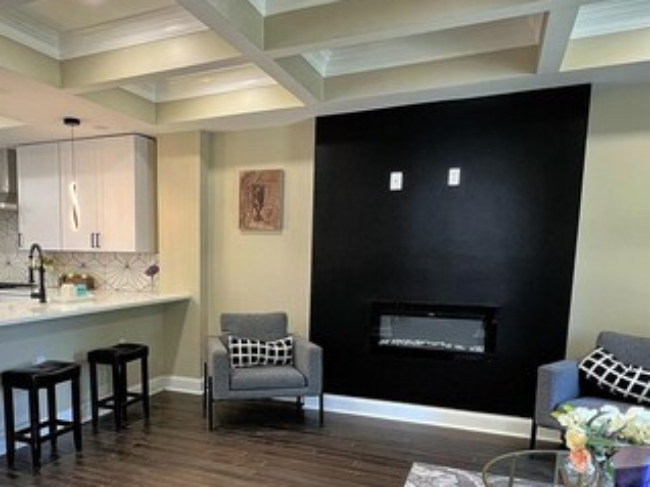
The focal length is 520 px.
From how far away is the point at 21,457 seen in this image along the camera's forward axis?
10.2 feet

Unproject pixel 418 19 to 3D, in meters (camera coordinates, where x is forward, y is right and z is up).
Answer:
(3.06, 0.44, 1.13)

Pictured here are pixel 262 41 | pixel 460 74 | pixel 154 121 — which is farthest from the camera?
pixel 154 121

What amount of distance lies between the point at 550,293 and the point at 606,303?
379 millimetres

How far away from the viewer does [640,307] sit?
4.14m

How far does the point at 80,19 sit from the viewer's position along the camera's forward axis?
337cm

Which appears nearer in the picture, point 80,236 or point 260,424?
point 260,424

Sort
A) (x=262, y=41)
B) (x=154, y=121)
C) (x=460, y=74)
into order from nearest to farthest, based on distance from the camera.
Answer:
(x=262, y=41), (x=460, y=74), (x=154, y=121)

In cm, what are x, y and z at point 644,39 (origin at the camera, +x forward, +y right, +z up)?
(375, 188, 117)

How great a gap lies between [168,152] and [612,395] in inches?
166

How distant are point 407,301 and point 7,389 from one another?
125 inches

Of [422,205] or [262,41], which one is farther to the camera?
[422,205]

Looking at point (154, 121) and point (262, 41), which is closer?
point (262, 41)

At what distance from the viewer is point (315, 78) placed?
416 cm

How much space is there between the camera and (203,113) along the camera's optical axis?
4.64 m

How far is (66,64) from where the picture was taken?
3.68 meters

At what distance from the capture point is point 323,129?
4817 mm

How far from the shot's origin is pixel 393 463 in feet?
11.2

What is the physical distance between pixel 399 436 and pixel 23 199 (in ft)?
15.0

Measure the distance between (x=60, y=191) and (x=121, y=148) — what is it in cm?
93

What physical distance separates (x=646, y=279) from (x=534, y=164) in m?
1.14

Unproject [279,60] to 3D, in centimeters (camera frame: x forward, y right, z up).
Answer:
(354, -34, 112)

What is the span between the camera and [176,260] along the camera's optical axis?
16.7ft
